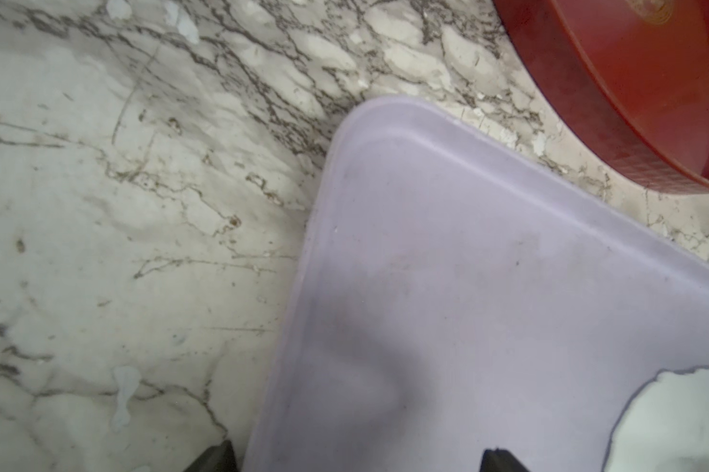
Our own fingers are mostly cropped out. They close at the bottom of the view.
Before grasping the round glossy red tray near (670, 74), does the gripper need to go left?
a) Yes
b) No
b)
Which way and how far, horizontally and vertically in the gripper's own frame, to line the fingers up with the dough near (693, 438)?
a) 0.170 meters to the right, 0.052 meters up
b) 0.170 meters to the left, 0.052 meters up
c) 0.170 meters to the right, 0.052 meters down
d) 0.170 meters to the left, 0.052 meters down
c)
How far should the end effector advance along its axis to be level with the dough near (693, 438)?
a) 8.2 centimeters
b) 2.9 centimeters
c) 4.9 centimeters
c)
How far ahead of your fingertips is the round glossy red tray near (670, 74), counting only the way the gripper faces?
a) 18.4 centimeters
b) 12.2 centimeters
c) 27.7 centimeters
a)
